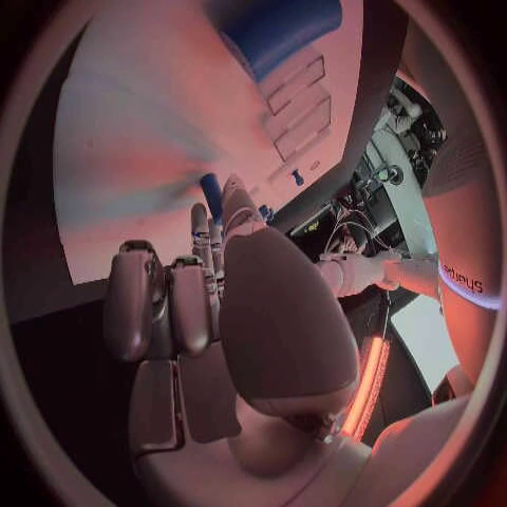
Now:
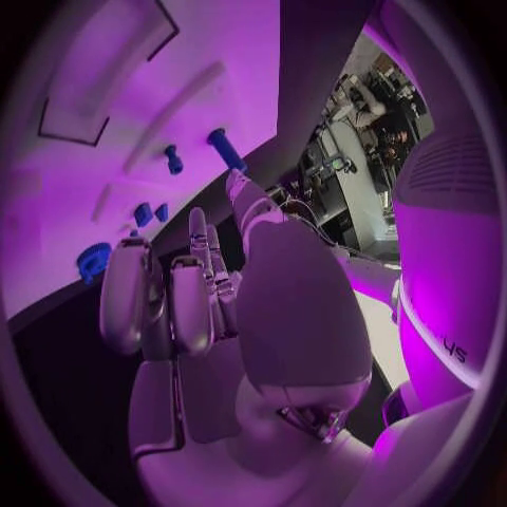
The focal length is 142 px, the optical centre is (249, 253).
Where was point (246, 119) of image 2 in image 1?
[328, 153]
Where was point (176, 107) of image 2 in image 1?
[305, 148]
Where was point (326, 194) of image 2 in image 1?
[376, 207]
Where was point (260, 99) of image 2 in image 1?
[336, 141]
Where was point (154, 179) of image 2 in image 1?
[276, 187]
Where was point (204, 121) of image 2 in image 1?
[311, 156]
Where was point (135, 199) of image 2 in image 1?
[260, 199]
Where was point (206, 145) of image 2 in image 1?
[306, 169]
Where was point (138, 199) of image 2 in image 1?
[262, 199]
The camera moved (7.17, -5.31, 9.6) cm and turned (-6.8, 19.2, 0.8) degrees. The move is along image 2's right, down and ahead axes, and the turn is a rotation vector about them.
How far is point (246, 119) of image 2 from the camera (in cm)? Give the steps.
In image 1: (328, 153)
Lens distortion: too large to triangulate
Depth ≈ 13.7 cm
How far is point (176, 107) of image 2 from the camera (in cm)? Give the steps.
In image 1: (305, 148)
Lens distortion: too large to triangulate
Depth ≈ 7.4 cm
